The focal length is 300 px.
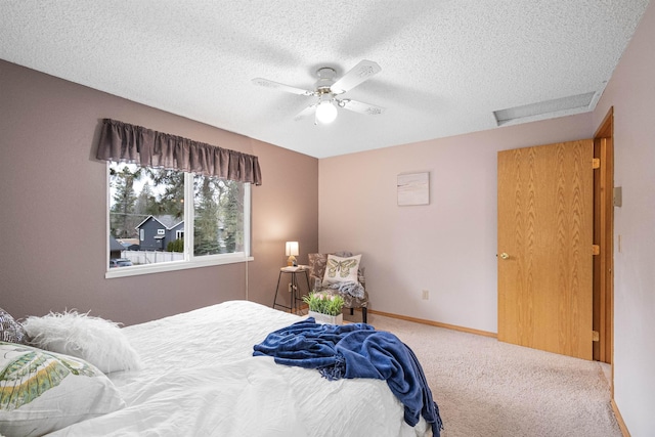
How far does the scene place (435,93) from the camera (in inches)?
103

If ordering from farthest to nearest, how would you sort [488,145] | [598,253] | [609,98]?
[488,145] > [598,253] > [609,98]

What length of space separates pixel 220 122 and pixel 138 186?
108 cm

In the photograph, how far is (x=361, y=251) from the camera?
180 inches

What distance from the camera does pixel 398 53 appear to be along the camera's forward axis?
2008 mm

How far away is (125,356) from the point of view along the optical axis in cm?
141

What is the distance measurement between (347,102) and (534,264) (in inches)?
103

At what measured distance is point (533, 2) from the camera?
1.56 m

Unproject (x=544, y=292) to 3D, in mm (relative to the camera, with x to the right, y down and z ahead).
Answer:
(2280, 772, 3119)

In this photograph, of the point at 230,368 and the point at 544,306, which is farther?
the point at 544,306

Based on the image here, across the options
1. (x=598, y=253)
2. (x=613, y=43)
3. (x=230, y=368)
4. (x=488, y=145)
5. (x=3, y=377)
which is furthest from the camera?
(x=488, y=145)

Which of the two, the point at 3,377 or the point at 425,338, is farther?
the point at 425,338

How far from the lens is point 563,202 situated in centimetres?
303

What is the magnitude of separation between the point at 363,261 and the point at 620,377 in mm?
2941

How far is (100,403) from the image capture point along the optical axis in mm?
1033

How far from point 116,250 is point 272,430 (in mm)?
2530

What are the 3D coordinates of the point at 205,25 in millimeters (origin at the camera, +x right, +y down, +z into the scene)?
(-715, -1131, 1740)

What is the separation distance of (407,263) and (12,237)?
3967 mm

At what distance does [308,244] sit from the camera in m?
4.83

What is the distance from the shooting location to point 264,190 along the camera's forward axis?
4094 millimetres

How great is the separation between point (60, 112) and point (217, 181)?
61.3 inches

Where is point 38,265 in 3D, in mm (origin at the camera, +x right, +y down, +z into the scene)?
(-2175, 354, 2238)

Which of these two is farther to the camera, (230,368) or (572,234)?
(572,234)
